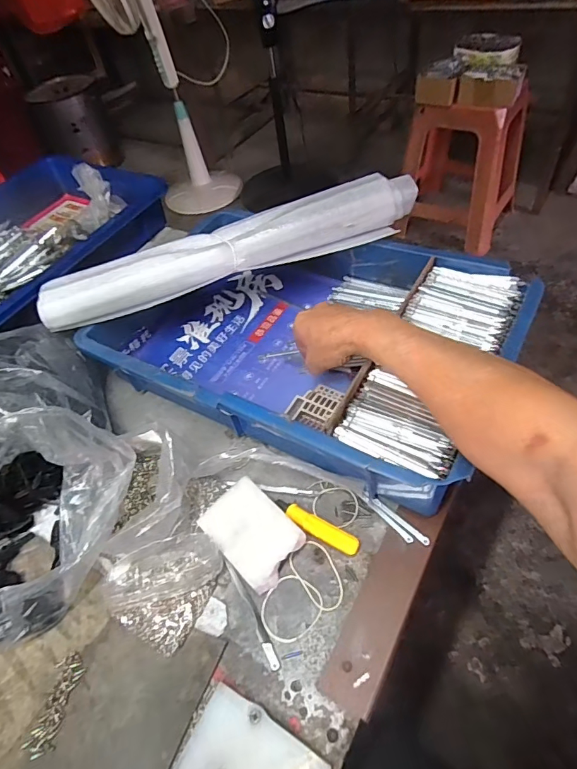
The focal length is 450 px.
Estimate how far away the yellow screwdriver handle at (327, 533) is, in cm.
39.9
